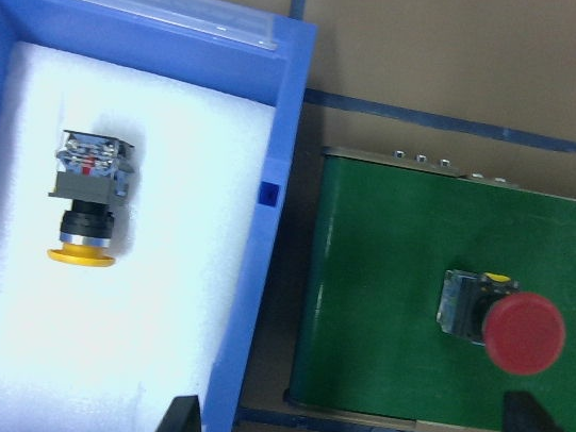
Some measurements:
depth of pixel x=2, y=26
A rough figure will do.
approx. 30 centimetres
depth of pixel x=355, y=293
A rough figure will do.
approx. 29 centimetres
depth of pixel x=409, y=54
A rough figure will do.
approx. 36 centimetres
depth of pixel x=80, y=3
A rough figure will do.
approx. 28 centimetres
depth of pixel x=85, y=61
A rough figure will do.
approx. 32 centimetres
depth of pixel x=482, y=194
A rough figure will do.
approx. 29 centimetres
